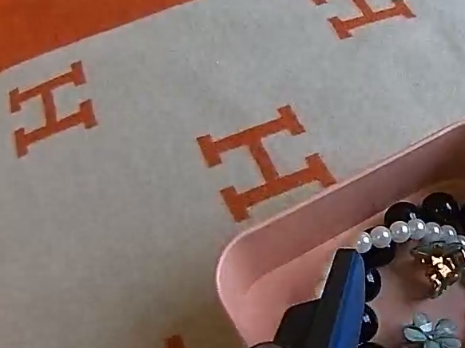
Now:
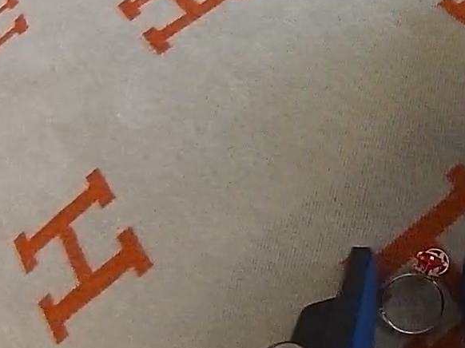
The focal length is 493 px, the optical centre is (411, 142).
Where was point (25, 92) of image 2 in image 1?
out of view
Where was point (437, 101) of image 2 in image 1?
out of view
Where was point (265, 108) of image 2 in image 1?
out of view
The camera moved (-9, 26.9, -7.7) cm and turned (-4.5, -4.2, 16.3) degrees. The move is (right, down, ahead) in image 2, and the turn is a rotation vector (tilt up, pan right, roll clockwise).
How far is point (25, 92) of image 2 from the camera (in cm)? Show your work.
Match in image 1: out of view, so can't triangulate
Estimated depth ~ 16.0 cm
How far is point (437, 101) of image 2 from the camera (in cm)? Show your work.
Match in image 1: out of view, so can't triangulate
Estimated depth ~ 15.4 cm
